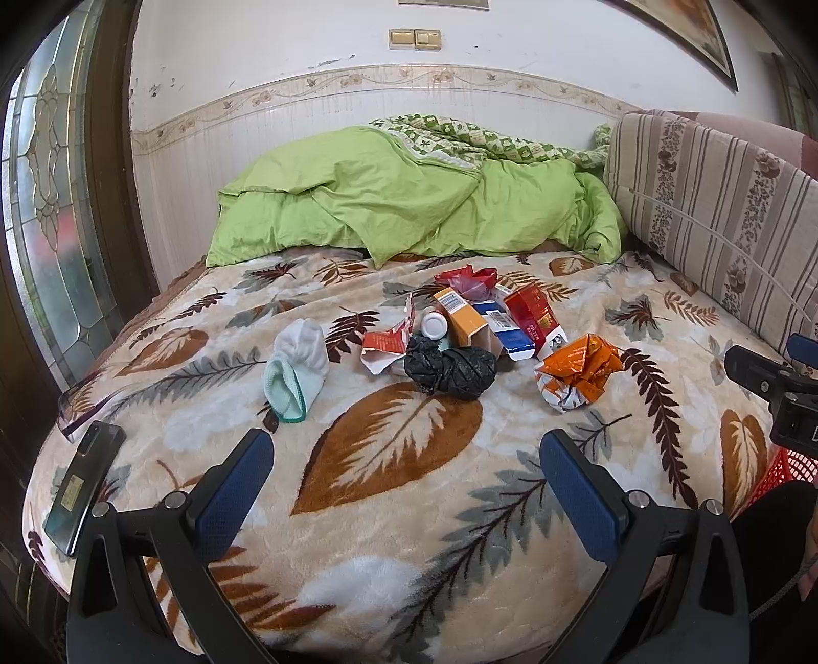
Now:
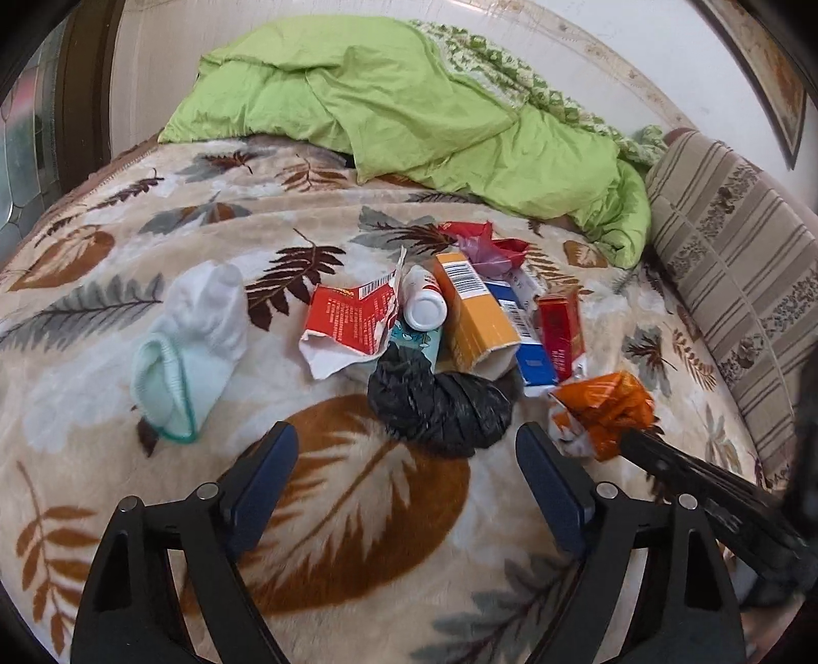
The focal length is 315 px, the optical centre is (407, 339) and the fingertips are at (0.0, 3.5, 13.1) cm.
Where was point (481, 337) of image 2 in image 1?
[463, 330]
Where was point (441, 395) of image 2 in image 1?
[447, 359]
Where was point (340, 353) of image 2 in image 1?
[386, 358]
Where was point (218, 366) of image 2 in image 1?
[314, 378]
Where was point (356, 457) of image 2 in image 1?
[406, 410]
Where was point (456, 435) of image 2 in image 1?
[462, 380]
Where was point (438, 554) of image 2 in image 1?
[467, 451]
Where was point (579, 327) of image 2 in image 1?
[548, 308]
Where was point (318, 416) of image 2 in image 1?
[379, 395]
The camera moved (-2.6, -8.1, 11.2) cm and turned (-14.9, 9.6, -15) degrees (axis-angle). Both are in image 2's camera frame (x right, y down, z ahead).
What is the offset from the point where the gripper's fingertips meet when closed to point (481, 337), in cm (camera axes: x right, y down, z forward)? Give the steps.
Same point in image 1: (463, 330)
Lens distortion: small
Without the rotation = (463, 330) rotated by (14.9, -9.6, 15) degrees = (422, 256)
Parallax in y = 256 − 337 = -81 px
Pixels from centre = 256 − 339 = -83 px
Depth = (focal length × move down − pixels from centre × move ahead) ÷ parallax = (315 × (-8.1) − (-83) × 11.2) ÷ (-81) = (-2551.5 − (-929.6)) ÷ (-81) = -1621.9 ÷ (-81) = 20.0 cm
Right of the camera = (x − centre x) × depth ÷ focal length = (481 − 407) × 20.0 ÷ 315 = 4.7 cm
Down from the camera = (y − centre y) × depth ÷ focal length = (337 − 339) × 20.0 ÷ 315 = -0.1 cm
From the fingertips = (right, down, depth) − fingertips = (4.7, -0.1, 20.0) − (0.0, 3.5, 13.1) = (4.7, -3.6, 6.9) cm
Between the fingers? no
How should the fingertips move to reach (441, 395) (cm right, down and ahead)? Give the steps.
Same point in image 1: (447, 359)
Lens distortion: small
Without the rotation = (447, 359) rotated by (14.9, -9.6, 15) degrees = (399, 280)
Parallax in y = 280 − 395 = -115 px
Pixels from centre = 280 − 339 = -59 px
Depth = (focal length × move down − pixels from centre × move ahead) ÷ parallax = (315 × (-8.1) − (-59) × 11.2) ÷ (-115) = (-2551.5 − (-660.8)) ÷ (-115) = -1890.7 ÷ (-115) = 16.4 cm
Right of the camera = (x − centre x) × depth ÷ focal length = (441 − 407) × 16.4 ÷ 315 = 1.8 cm
Down from the camera = (y − centre y) × depth ÷ focal length = (395 − 339) × 16.4 ÷ 315 = 2.9 cm
From the fingertips = (right, down, depth) − fingertips = (1.8, 2.9, 16.4) − (0.0, 3.5, 13.1) = (1.8, -0.6, 3.3) cm
Between the fingers? no
